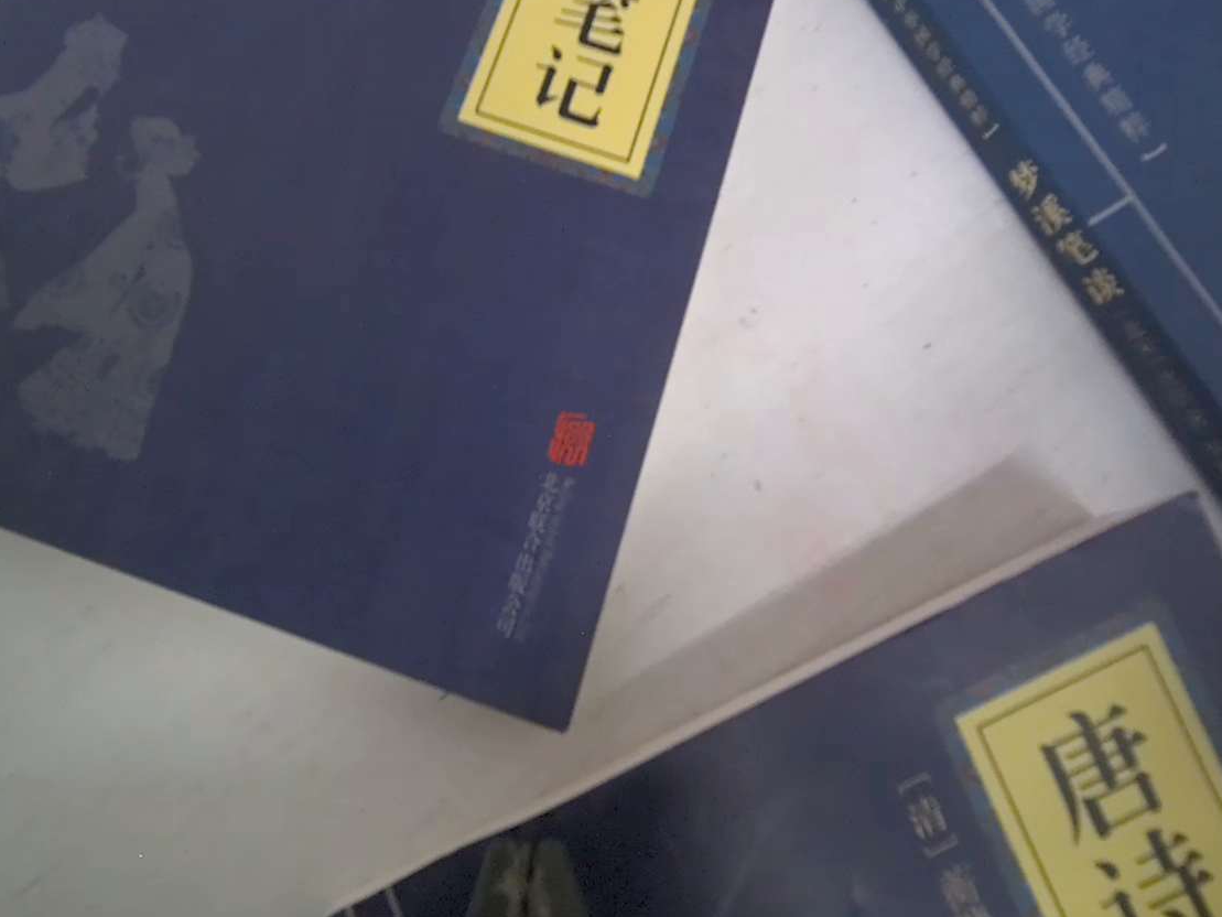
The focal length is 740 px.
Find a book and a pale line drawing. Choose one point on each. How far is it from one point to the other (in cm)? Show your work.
Book: pixel (230, 284), depth ≈ 10.9 cm
Pale line drawing: pixel (120, 298), depth ≈ 10.8 cm
Difference across the image ≈ 1.6 cm
Depth difference = 10.9 - 10.8 = 0.1 cm
Total distance = √(difference across the image² + depth difference²) = √(1.6² + 0.1²) = 1.6 cm
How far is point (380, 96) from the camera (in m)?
0.12
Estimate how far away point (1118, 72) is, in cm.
11.9
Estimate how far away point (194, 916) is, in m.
0.10
